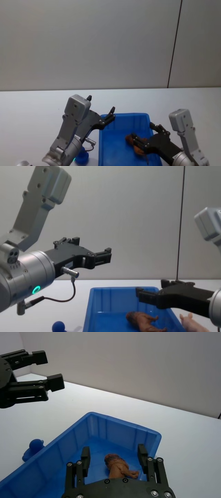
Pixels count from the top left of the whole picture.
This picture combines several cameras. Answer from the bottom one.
What's the depth of the blue box at <117, 432> in this frame? Answer in a sentence.

The camera sees the blue box at <117, 432> at a depth of 0.321 m.

distance from camera to point <137, 389>? Answer in a sentence.

From the lens, point <137, 389> is about 0.544 m away.

Say the depth of the small blue knob-shaped toy at <34, 446>. Answer in a sentence.

The depth at the small blue knob-shaped toy at <34, 446> is 0.293 m.

Quick one: depth of the shaggy brown doll at <117, 465>? Answer in a sentence.

Along the camera's viewing axis, the shaggy brown doll at <117, 465> is 0.253 m out.

